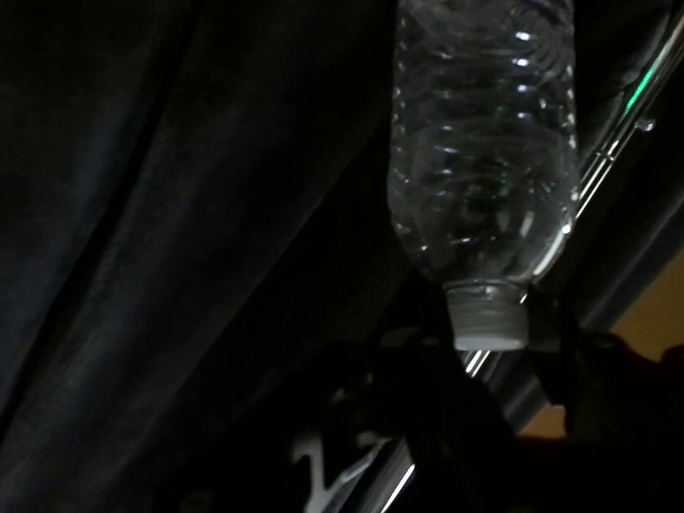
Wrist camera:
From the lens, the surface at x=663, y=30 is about 0.290 m away.
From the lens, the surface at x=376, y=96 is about 0.251 m away.
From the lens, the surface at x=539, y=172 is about 0.151 m away.
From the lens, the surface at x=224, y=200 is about 0.260 m away.
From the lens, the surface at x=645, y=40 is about 0.290 m away.
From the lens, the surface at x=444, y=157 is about 0.154 m away.
